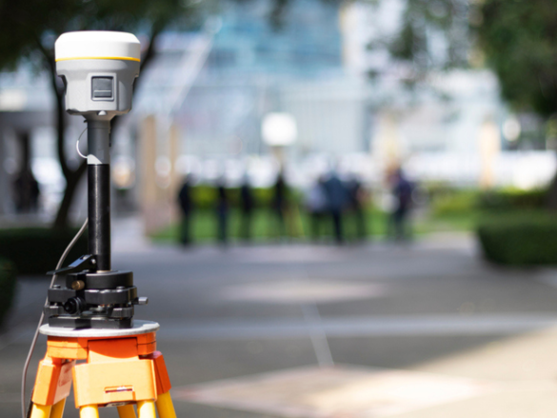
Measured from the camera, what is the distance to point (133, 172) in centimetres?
4182

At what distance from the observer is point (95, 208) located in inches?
143

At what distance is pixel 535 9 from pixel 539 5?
1.08 feet

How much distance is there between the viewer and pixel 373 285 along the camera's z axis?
13.0 meters

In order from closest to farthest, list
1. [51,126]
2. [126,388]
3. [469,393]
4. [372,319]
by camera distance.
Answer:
[126,388] → [469,393] → [372,319] → [51,126]

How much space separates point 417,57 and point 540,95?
33.0 ft

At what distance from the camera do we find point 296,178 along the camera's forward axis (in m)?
57.9

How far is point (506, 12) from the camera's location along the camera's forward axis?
15.3 metres

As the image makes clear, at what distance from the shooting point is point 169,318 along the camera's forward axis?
10184mm

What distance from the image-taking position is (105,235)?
3.64 m

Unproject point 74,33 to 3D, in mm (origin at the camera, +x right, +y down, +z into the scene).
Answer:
(-787, -679, 3558)

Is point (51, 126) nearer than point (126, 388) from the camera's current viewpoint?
No

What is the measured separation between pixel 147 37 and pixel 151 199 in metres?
6.23

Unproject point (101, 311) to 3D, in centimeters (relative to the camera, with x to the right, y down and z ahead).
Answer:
(-68, 39, 354)

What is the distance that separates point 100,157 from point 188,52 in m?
56.9

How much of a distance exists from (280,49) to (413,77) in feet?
185

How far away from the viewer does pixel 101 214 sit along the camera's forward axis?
3.64 meters

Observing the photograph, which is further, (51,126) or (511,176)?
(511,176)

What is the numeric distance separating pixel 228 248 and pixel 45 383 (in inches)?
652

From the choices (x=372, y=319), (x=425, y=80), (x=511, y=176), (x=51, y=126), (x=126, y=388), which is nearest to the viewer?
(x=126, y=388)

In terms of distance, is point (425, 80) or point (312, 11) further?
point (312, 11)

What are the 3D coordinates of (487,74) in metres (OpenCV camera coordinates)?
(6.51, -4.18, 27.67)

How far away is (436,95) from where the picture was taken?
18.9m
